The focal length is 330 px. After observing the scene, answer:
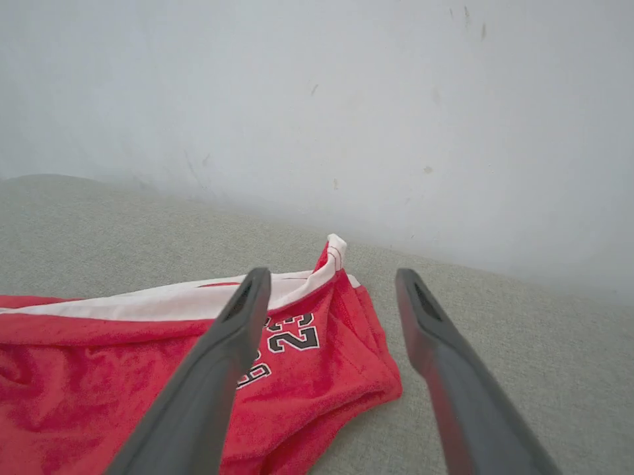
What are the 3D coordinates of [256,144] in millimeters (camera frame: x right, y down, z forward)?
(-88, -135, 484)

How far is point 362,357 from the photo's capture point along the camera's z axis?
195 millimetres

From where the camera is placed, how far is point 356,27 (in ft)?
1.147

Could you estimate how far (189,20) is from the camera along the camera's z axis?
0.419 metres

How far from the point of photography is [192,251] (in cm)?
34.6

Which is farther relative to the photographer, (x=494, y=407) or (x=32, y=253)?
(x=32, y=253)

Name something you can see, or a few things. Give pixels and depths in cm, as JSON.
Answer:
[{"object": "pale wall", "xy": [376, 99], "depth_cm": 38.1}, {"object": "shorts", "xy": [131, 369], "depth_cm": 20.3}]

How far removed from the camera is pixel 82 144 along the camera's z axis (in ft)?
2.119

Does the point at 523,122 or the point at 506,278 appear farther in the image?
the point at 523,122

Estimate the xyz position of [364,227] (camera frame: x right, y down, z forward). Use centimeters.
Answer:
(7.2, -1.6, 49.0)

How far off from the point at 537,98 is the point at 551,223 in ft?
0.494

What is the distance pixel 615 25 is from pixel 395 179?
0.248 m

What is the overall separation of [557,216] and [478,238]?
0.306 feet

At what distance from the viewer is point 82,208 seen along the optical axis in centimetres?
45.2

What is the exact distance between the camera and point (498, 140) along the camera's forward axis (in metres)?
0.351

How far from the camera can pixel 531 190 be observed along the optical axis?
365 mm

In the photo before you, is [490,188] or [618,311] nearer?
[618,311]

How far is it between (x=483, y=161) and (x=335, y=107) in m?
0.188
